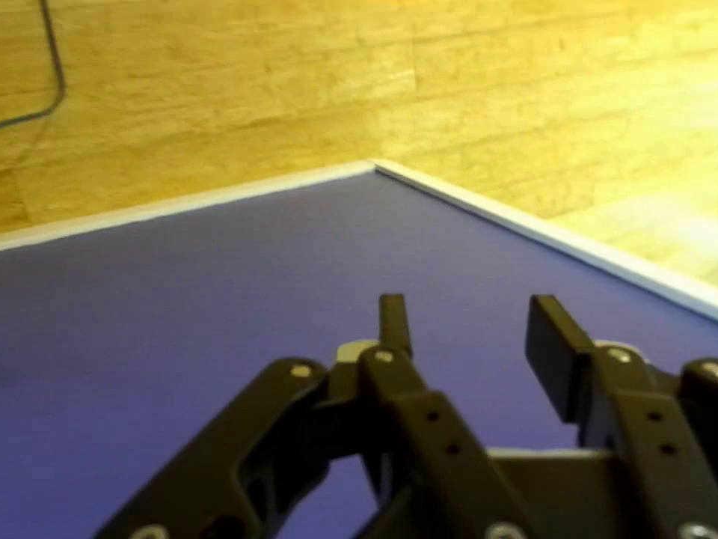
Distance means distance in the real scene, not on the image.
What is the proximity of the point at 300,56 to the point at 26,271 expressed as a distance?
69.2 cm

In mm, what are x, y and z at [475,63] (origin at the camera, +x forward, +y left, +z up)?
(1371, -292, 516)

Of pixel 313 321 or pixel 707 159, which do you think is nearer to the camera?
pixel 313 321

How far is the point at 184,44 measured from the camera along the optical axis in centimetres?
111.4

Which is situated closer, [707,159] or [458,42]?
[458,42]

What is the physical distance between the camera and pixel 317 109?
1.261 metres

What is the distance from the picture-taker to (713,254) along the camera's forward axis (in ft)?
6.514

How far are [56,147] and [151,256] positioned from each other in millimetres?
367

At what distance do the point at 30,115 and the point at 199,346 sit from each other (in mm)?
699

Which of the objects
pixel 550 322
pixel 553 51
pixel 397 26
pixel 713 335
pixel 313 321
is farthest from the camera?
pixel 553 51

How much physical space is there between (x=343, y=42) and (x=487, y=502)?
1.279 meters

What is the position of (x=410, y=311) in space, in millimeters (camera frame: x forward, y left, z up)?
(653, -62, -50)

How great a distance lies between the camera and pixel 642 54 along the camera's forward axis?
1562mm

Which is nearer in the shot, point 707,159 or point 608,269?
point 608,269

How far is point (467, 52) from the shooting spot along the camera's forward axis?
1.353 meters

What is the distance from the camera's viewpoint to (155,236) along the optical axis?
102.0 cm

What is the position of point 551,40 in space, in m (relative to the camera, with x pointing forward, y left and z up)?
(1.433, -0.506, 0.600)

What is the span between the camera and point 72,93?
1.071 m

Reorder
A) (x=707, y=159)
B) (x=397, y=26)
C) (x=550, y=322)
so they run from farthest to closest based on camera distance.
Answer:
(x=707, y=159) → (x=397, y=26) → (x=550, y=322)

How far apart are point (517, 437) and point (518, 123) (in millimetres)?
1210

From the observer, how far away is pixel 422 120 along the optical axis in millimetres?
1369

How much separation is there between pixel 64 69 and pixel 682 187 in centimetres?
180.3

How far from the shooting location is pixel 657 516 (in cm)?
7.1
